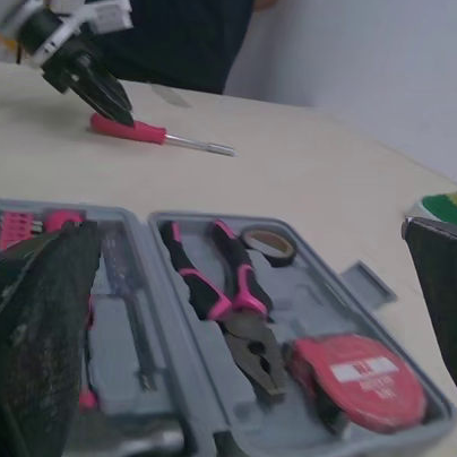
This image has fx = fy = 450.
What does the tape measure seen at (355, 382) measure across, in mm? A rough figure will do. 58 millimetres
